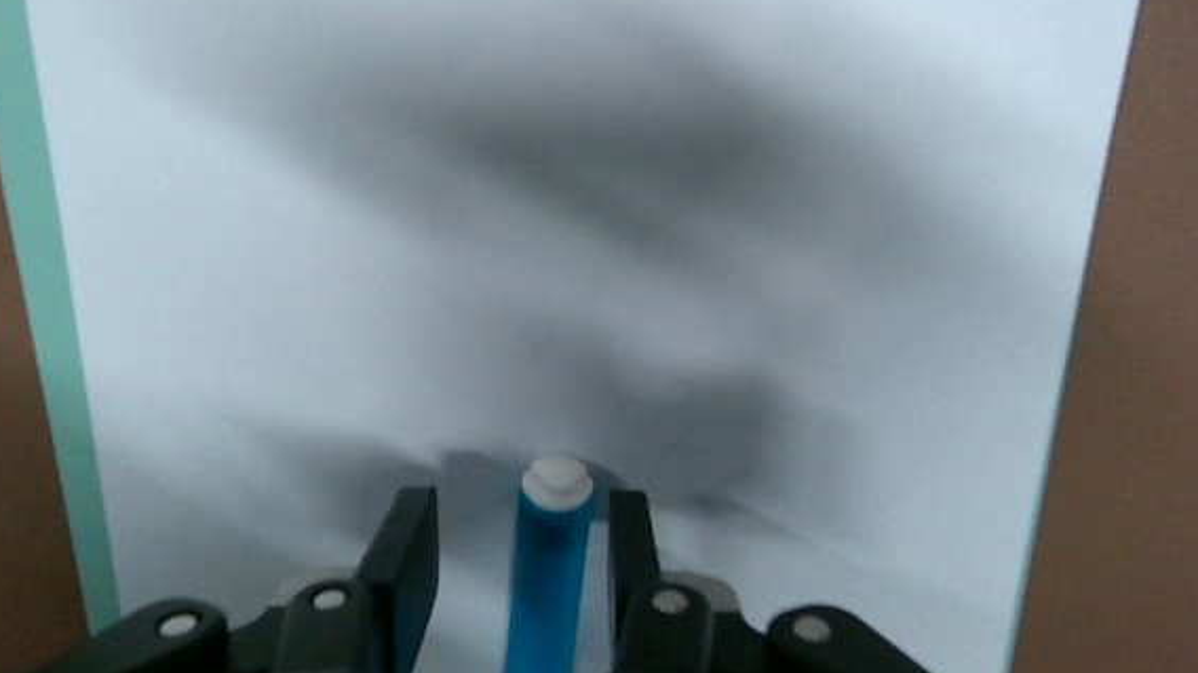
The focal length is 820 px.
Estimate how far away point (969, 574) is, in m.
0.18
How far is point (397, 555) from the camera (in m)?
0.13
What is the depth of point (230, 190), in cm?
16.7
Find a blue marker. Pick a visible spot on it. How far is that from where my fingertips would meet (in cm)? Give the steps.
Where the fingertips would meet: pixel (527, 541), depth ~ 16.4 cm
Blue marker: pixel (545, 600), depth ~ 17.6 cm
Forward = object depth - fingertip depth = 17.6 - 16.4 = 1.2 cm
Right of the fingertips ~ 0.3 cm
Down from the fingertips ~ 1.7 cm
Distance = sqrt(forward**2 + right**2 + down**2) = sqrt(1.2**2 + 0.3**2 + 1.7**2) = 2.1 cm
